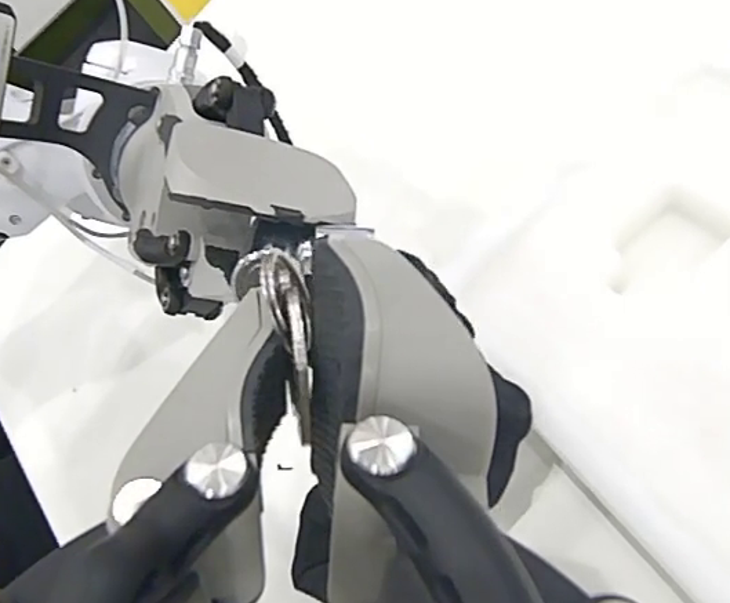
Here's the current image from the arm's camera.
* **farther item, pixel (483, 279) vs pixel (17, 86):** pixel (483, 279)
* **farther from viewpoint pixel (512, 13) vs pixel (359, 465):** pixel (512, 13)
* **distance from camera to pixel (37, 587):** 76 mm
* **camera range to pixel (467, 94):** 441 mm
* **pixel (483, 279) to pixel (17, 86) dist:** 234 mm
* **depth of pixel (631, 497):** 279 mm
